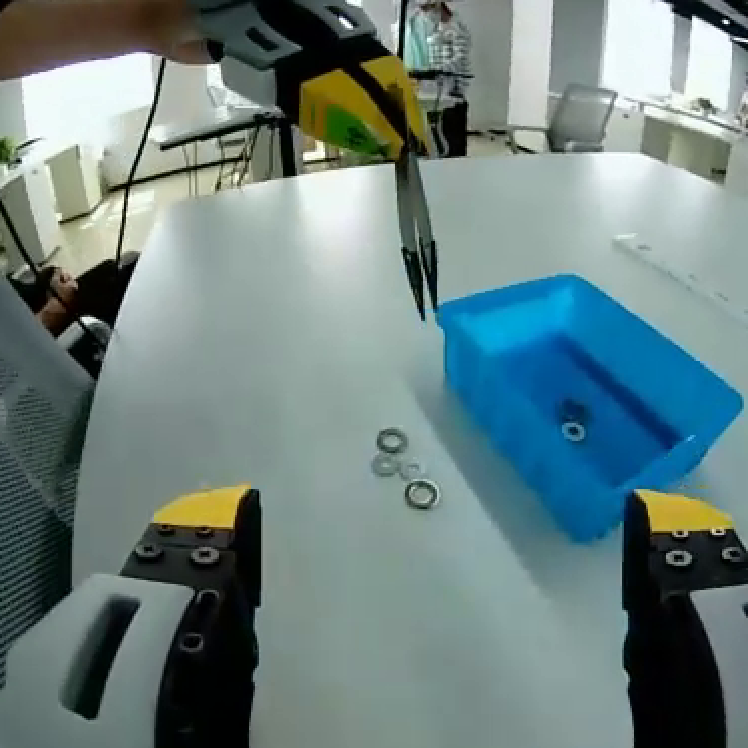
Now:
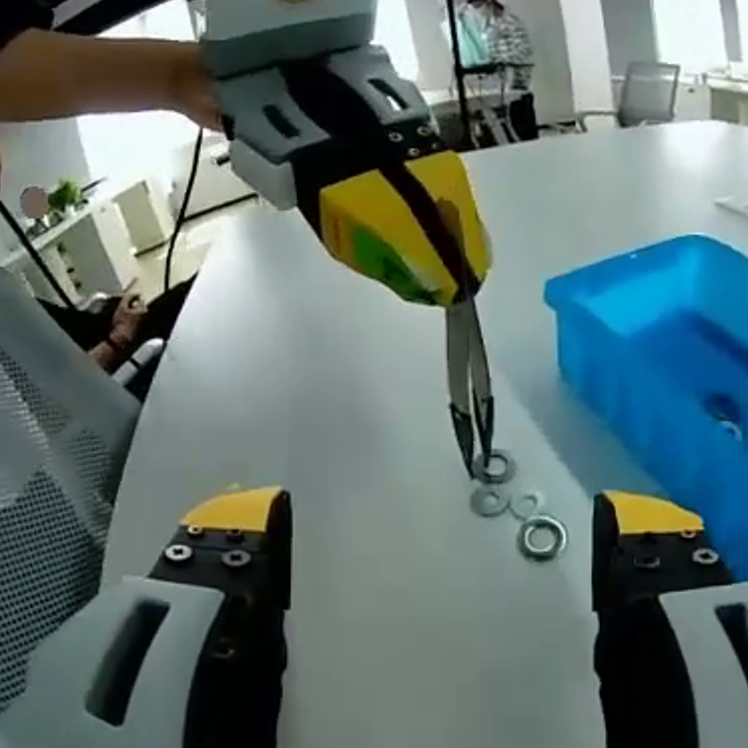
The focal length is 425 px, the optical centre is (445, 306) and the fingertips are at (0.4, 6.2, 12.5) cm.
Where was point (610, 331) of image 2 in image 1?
[482, 349]
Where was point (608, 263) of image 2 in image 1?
[490, 294]
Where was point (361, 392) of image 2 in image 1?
[288, 382]
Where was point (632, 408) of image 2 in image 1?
[496, 407]
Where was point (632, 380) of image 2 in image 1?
[499, 386]
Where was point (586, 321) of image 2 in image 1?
[465, 339]
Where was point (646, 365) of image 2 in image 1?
[512, 376]
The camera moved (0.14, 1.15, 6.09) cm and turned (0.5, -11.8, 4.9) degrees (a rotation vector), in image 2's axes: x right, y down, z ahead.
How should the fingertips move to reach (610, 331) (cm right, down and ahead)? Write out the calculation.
In image 1: (482, 349)
Lens distortion: too large to triangulate
Depth by eye ≈ 16.0 cm
Right of the camera ≈ 6.6 cm
Down from the camera ≈ 1.0 cm
Offset = (right, down, depth) − fingertips = (6.6, 1.0, 16.0) − (0.4, 6.2, 12.5) = (6.2, -5.2, 3.5) cm
Would closing now pinch that exact spot? no
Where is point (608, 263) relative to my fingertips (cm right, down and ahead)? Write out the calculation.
In image 1: (490, 294)
Lens distortion: too large to triangulate
Depth by eye ≈ 21.1 cm
Right of the camera ≈ 8.6 cm
Down from the camera ≈ -2.2 cm
Offset = (right, down, depth) − fingertips = (8.6, -2.2, 21.1) − (0.4, 6.2, 12.5) = (8.2, -8.4, 8.6) cm
Would closing now pinch that exact spot? no
